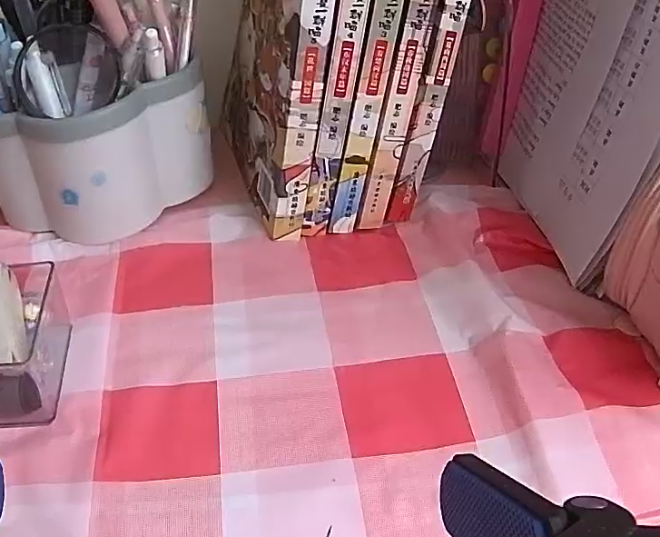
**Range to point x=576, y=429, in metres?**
0.292 m

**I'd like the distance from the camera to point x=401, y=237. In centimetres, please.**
41.1 cm

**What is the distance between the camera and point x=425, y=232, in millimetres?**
409 mm

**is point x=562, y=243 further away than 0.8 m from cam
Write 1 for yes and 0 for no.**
0

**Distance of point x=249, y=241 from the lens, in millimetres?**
410 mm

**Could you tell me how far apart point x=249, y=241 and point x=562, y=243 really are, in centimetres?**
19.0 cm

